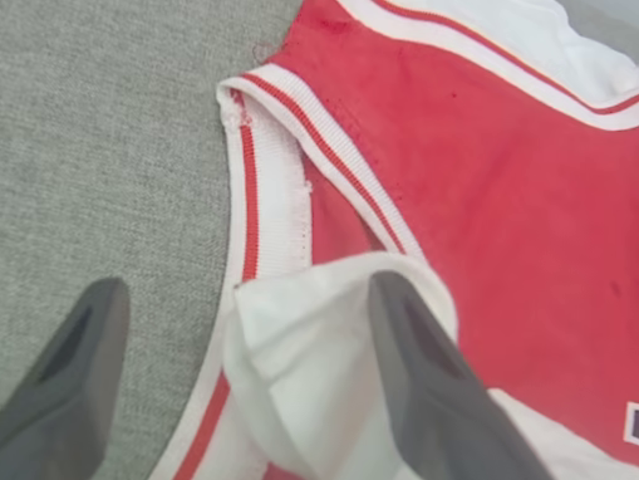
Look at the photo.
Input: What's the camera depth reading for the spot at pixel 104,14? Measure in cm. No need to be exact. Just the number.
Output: 19
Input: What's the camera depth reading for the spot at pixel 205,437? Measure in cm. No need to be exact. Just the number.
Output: 14
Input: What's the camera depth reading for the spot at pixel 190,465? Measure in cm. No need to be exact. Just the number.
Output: 14
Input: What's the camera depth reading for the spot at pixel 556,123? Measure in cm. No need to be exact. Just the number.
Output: 24
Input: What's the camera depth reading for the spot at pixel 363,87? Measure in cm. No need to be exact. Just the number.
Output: 21
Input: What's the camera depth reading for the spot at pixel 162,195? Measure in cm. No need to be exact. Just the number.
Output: 17
